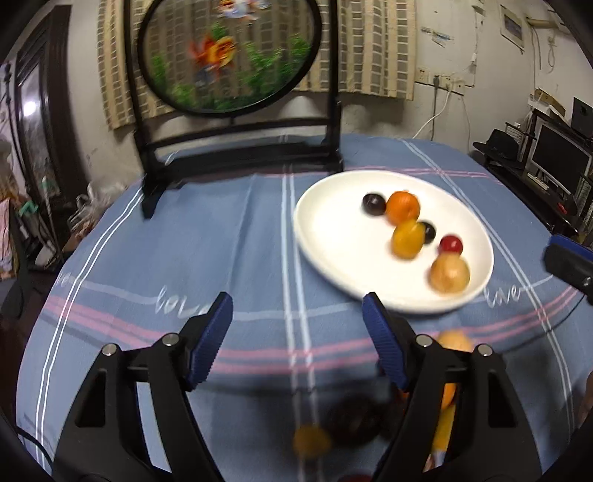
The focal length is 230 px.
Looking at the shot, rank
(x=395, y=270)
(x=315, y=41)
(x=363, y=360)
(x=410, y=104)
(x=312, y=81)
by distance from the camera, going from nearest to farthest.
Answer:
(x=363, y=360) → (x=395, y=270) → (x=315, y=41) → (x=312, y=81) → (x=410, y=104)

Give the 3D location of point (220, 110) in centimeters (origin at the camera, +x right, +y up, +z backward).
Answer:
(-12.4, 20.3, -31.6)

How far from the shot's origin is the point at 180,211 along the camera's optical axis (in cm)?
32.9

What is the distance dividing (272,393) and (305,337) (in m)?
0.06

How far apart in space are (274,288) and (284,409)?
11.8 cm

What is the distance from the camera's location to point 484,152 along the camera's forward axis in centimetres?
82.9

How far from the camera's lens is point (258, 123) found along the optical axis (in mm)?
339

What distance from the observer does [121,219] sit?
0.32 metres

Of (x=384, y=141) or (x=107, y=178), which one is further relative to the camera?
(x=107, y=178)

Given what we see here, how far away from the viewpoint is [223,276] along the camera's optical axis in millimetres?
232

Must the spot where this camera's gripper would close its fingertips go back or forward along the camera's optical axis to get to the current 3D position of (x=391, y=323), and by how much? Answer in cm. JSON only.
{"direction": "back", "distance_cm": 4.5}

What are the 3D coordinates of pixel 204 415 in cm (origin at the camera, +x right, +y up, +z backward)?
(-7.1, -13.9, -12.3)

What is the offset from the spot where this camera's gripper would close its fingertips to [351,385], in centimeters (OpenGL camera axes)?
(4.3, -8.3, -1.7)

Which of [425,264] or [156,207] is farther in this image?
[156,207]

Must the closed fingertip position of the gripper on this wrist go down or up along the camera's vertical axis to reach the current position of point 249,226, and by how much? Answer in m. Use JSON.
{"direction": "up", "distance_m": 0.046}

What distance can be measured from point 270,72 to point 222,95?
84 mm

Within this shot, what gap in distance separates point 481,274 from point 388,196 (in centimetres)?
18.6

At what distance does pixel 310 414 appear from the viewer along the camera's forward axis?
13.1 cm

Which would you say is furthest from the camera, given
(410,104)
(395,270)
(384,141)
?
(410,104)

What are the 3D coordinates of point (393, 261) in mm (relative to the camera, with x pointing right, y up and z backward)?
(109, -30, -240)

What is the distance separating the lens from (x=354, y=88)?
2.633ft

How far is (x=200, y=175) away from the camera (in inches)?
15.10

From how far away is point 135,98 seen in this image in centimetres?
26.4

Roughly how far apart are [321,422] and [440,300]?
16.2 centimetres

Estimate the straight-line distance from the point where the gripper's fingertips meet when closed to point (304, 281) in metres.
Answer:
0.10

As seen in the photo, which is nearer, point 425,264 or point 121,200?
point 425,264

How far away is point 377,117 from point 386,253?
0.94 m
